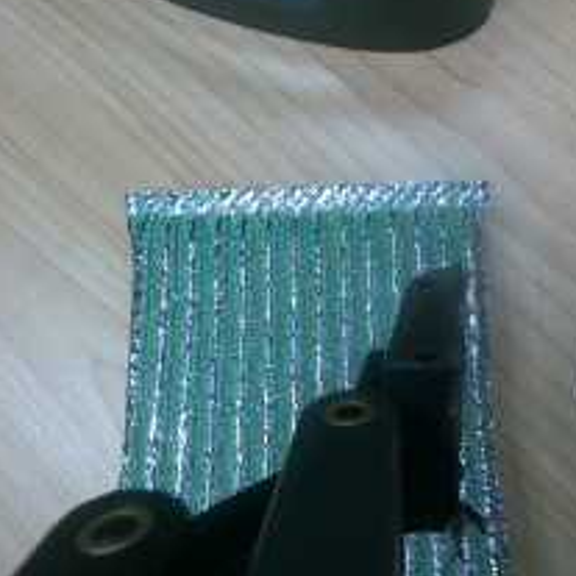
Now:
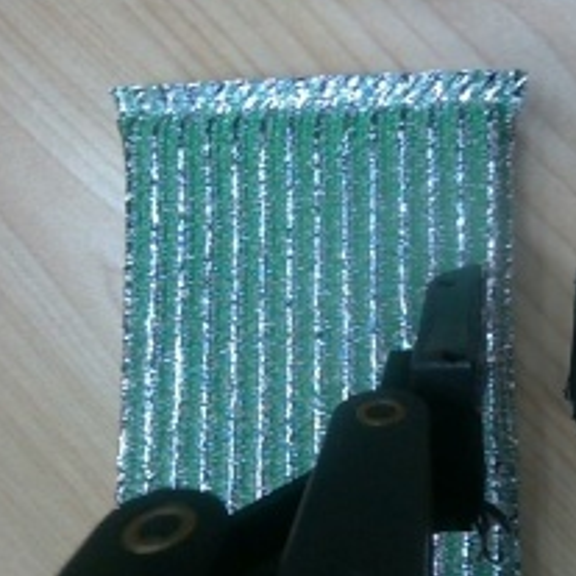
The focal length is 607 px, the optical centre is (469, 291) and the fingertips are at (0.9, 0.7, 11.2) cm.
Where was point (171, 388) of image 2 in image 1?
[172, 464]
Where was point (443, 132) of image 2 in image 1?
[428, 228]
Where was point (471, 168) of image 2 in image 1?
[453, 257]
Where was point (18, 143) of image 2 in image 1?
[11, 247]
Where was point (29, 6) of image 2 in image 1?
[34, 128]
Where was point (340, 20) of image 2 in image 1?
[327, 146]
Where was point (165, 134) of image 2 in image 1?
[176, 232]
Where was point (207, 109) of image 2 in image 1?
[215, 211]
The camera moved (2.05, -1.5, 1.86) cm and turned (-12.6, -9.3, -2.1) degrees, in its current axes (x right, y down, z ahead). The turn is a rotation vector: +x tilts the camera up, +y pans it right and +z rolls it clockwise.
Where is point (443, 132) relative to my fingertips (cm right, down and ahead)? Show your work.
Same point in image 1: (428, 228)
Lens distortion: small
Corrected for the turn = (428, 228) rotated by (12.6, 9.3, 2.1) degrees = (533, 87)
Parallax in x = 533 - 443 = 90 px
Pixels from centre = 533 - 469 = 64 px
Depth = (focal length * move right - pixels from centre * move ahead) / parallax = (607 * 2.05 - 64 * 1.86) / 90 = (1244.35 - 119.04) / 90 = 1125.31 / 90 = 12.5 cm
Right of the camera = (x - centre x) * depth / focal length = (443 - 469) * 12.5 / 607 = -0.5 cm
Down from the camera = (y - centre y) * depth / focal length = (132 - 291) * 12.5 / 607 = -3.3 cm
From the fingertips = (right, down, depth) - fingertips = (-0.5, -3.3, 12.5) - (0.9, 0.7, 11.2) = (-1.4, -4.0, 1.3) cm
Between the fingers? no
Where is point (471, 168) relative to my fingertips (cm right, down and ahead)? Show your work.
Same point in image 1: (453, 257)
Lens distortion: small
Corrected for the turn = (453, 257) rotated by (12.6, 9.3, 2.1) degrees = (558, 119)
Parallax in x = 558 - 471 = 87 px
Pixels from centre = 558 - 469 = 89 px
Depth = (focal length * move right - pixels from centre * move ahead) / parallax = (607 * 2.05 - 89 * 1.86) / 87 = (1244.35 - 165.54) / 87 = 1078.81 / 87 = 12.4 cm
Right of the camera = (x - centre x) * depth / focal length = (471 - 469) * 12.4 / 607 = 0.0 cm
Down from the camera = (y - centre y) * depth / focal length = (168 - 291) * 12.4 / 607 = -2.5 cm
From the fingertips = (right, down, depth) - fingertips = (0.0, -2.5, 12.4) - (0.9, 0.7, 11.2) = (-0.9, -3.2, 1.2) cm
Between the fingers? no
